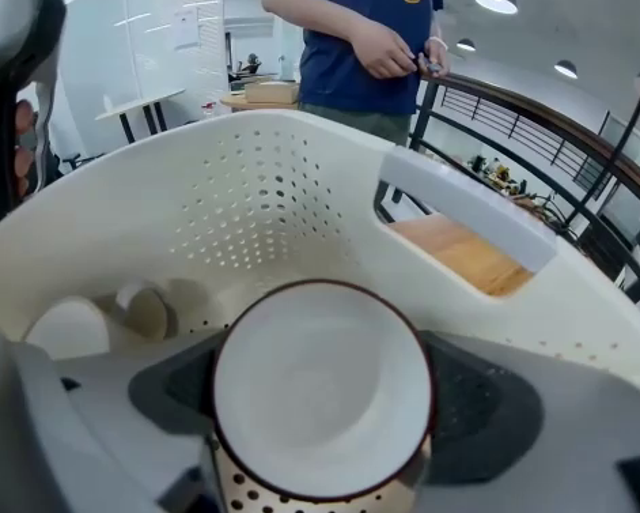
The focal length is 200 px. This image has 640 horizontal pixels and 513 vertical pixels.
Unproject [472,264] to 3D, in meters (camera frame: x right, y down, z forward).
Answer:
(0.187, 0.014, 0.218)

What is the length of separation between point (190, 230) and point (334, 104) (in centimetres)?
45.9

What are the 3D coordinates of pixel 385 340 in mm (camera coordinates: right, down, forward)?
(24, 32, 74)

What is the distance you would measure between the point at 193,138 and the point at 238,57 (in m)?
4.844

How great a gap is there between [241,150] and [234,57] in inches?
189.88

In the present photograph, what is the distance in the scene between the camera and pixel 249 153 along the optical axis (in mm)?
114

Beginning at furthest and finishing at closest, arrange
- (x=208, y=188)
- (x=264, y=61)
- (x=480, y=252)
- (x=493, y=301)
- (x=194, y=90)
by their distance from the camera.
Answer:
(x=264, y=61) > (x=194, y=90) > (x=480, y=252) > (x=208, y=188) > (x=493, y=301)

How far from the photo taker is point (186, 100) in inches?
68.95

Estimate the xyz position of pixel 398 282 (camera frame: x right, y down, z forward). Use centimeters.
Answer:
(4.0, 1.4, 10.0)

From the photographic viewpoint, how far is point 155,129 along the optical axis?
4.964 feet

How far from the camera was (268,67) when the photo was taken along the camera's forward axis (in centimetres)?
301.8

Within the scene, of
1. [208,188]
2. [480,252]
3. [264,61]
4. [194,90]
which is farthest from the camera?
[264,61]

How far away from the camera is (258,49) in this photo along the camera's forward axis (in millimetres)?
2740

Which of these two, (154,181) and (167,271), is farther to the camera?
(167,271)

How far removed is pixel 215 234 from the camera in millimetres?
136

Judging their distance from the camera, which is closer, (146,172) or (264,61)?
(146,172)

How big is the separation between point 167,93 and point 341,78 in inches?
82.13

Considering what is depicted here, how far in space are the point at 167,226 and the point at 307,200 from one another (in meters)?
0.089

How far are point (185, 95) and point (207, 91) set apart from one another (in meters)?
0.268

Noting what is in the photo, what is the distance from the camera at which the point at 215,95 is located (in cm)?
184.6

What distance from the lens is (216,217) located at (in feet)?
0.422

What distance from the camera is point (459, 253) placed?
0.228m

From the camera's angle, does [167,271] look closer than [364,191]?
No
